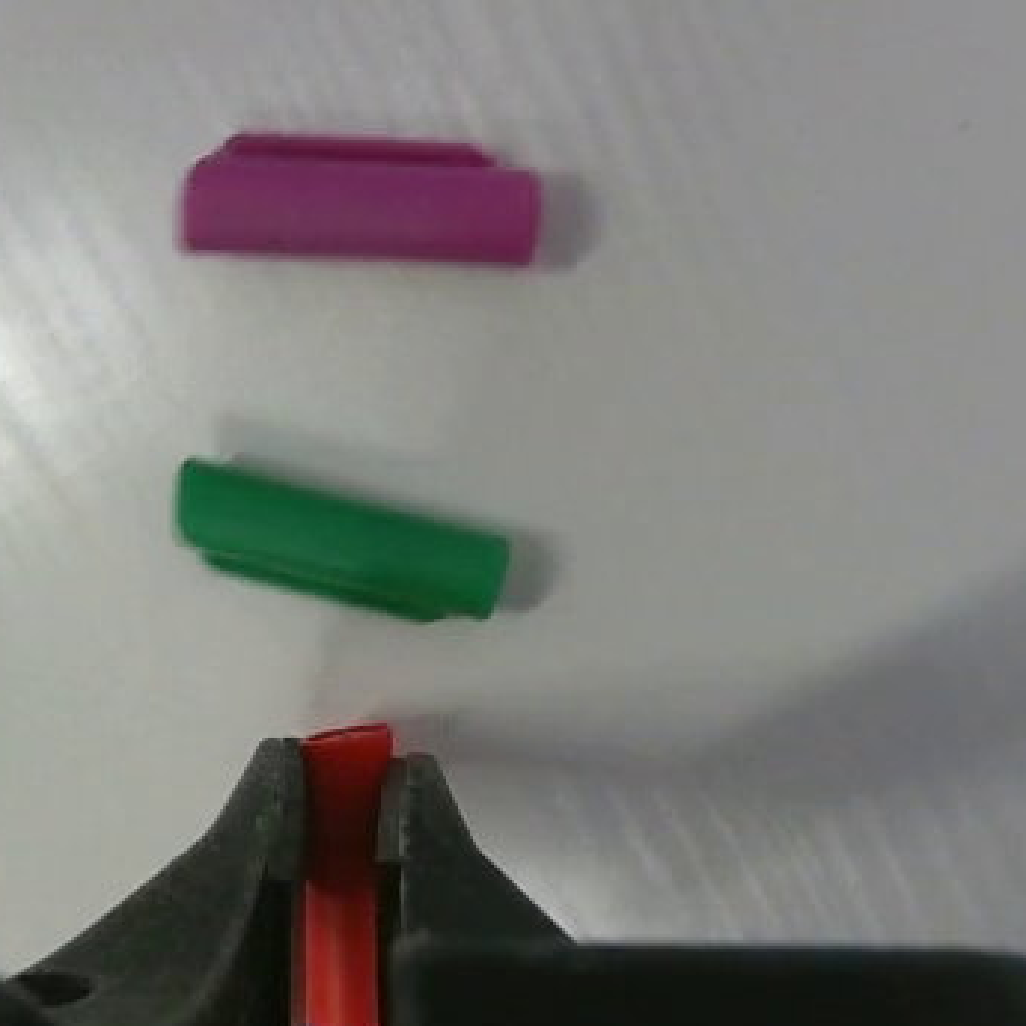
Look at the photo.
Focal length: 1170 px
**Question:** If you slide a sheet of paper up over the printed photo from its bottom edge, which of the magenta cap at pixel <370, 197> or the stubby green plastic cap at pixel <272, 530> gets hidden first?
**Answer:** The stubby green plastic cap

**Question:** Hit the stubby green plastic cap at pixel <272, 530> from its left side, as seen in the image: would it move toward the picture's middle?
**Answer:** Yes

